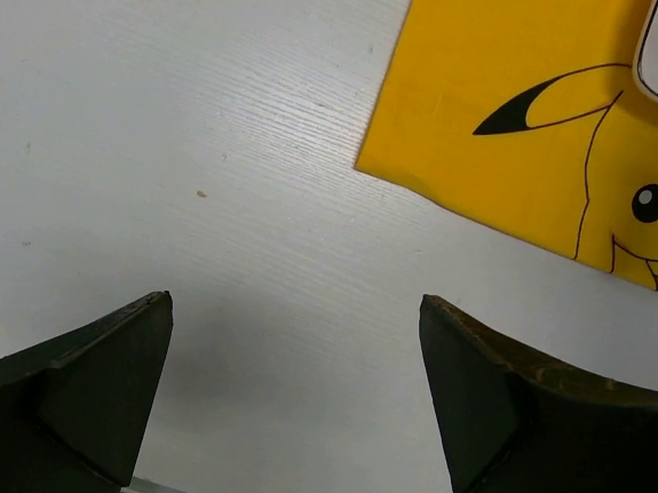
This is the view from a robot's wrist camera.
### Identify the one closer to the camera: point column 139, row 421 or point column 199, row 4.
Between point column 139, row 421 and point column 199, row 4, the one more in the foreground is point column 139, row 421.

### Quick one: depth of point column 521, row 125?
Seen from the camera, point column 521, row 125 lies at a depth of 32.9 cm.

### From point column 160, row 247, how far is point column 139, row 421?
The distance from point column 160, row 247 to point column 139, row 421 is 19.8 cm.

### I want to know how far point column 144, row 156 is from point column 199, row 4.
The vector from point column 144, row 156 to point column 199, row 4 has a length of 10.6 cm.

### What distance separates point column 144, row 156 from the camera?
In camera coordinates, point column 144, row 156 has a depth of 29.6 cm.

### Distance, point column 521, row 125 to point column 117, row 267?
The estimated distance from point column 117, row 267 to point column 521, row 125 is 30.2 cm.

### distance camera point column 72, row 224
The scene depth at point column 72, row 224 is 29.3 cm.

